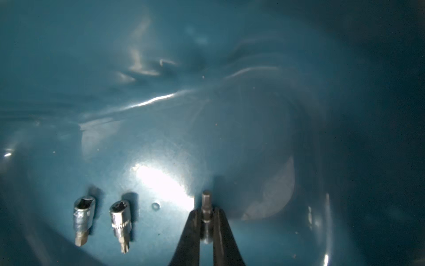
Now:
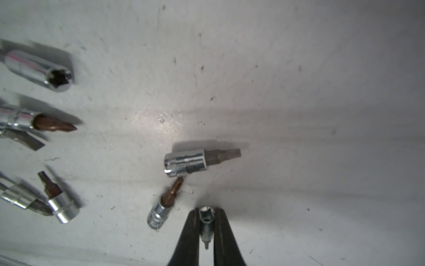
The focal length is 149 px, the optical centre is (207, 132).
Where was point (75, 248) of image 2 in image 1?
out of view
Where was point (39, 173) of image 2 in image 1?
out of view
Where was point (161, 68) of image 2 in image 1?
out of view
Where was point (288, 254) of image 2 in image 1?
out of view
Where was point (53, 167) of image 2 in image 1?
out of view
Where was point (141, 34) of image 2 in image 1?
out of view
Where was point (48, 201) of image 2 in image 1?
out of view
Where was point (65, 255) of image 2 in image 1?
out of view
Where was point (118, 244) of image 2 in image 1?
out of view
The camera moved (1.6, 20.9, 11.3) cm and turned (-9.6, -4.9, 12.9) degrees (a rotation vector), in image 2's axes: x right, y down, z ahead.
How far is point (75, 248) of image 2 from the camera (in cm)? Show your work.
Match in image 1: out of view, so can't triangulate
Depth ~ 13.5 cm
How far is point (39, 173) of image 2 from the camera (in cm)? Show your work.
Match in image 1: out of view, so can't triangulate
Depth ~ 9.6 cm
